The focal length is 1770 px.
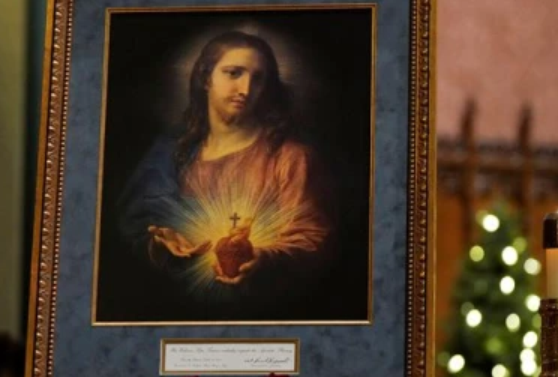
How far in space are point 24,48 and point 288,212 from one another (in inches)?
181

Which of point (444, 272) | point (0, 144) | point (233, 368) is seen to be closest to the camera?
point (233, 368)

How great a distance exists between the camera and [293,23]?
8.66 ft

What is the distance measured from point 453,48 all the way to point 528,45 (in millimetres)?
754

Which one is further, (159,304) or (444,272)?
(444,272)

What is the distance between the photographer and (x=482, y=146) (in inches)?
553

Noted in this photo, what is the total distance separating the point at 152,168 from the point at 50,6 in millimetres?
298

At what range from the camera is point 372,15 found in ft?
8.59

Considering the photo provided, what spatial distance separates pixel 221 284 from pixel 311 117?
0.92 ft

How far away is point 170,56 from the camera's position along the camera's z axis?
2.63 m

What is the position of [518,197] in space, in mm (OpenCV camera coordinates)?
(1904, 72, 14100)

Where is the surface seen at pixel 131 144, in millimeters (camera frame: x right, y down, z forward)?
(-217, -64, 2592)

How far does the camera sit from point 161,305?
8.26ft

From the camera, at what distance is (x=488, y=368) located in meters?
11.8

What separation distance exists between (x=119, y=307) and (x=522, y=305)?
9659 millimetres

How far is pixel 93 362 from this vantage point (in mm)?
2493

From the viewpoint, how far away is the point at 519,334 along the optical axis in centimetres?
1180

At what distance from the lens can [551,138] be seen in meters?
15.8

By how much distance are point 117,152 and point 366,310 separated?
1.43 ft

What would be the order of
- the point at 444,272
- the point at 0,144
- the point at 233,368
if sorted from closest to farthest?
the point at 233,368, the point at 0,144, the point at 444,272

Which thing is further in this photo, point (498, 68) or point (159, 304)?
point (498, 68)

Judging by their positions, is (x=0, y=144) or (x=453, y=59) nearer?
(x=0, y=144)

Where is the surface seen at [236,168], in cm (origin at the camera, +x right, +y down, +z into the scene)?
(-6, -3, 256)
